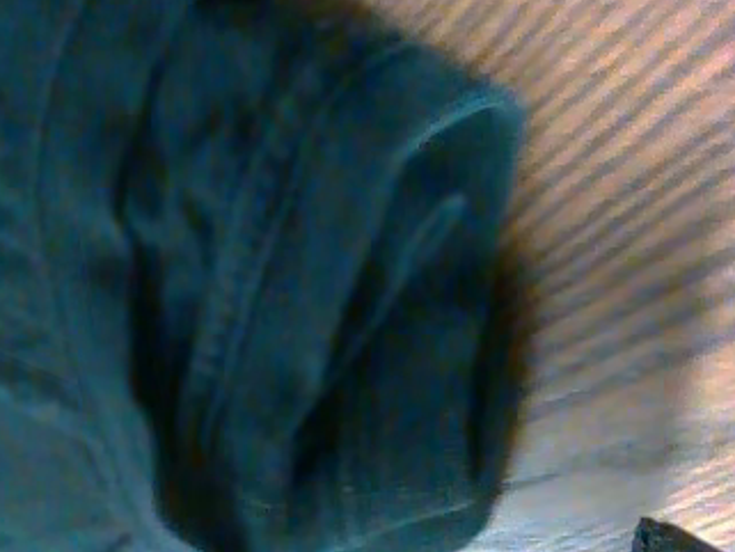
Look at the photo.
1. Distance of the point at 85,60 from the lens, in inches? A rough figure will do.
about 4 inches
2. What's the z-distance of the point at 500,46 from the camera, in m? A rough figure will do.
about 0.11 meters
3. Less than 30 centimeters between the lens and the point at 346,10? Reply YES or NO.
YES
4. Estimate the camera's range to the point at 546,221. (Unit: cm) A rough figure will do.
about 12 centimeters
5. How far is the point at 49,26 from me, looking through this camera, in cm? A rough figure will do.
about 12 centimeters
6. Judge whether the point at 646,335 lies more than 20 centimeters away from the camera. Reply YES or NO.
NO
